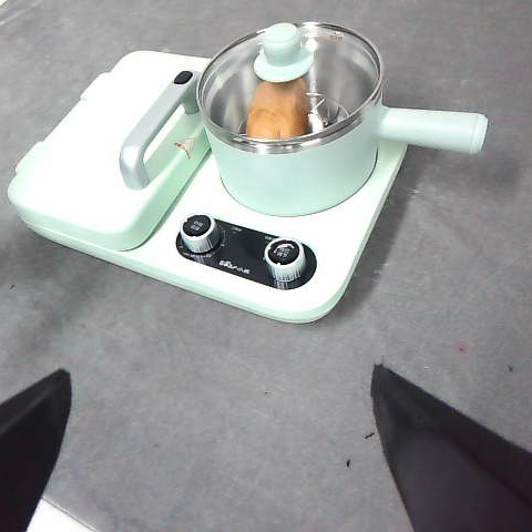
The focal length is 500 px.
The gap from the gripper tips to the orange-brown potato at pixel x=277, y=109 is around 13.3 in.
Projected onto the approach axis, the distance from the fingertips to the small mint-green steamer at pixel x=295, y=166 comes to 11.9 in.
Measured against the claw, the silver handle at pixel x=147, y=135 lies left.
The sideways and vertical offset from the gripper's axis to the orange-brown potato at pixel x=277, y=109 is 1.9 in right and 1.6 in up.
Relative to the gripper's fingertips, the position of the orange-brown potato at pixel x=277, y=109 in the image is higher.
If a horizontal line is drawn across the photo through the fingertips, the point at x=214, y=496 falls below it.
